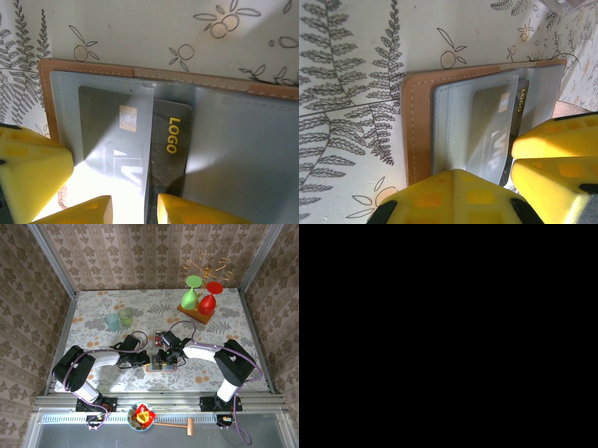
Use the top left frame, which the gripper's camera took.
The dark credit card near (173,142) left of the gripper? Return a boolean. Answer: False
